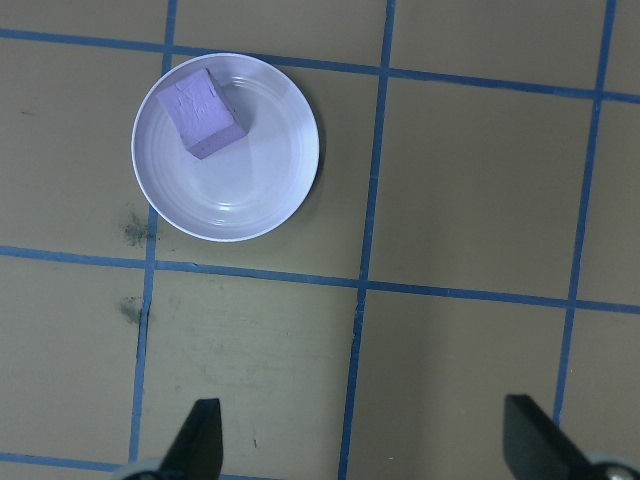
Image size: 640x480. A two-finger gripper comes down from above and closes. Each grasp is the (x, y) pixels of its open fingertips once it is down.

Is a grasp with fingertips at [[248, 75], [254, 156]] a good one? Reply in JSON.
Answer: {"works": false, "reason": "slips"}

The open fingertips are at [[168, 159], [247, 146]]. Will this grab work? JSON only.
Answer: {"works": false, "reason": "slips"}

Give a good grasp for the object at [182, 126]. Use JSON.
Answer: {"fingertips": [[171, 132], [238, 96]]}

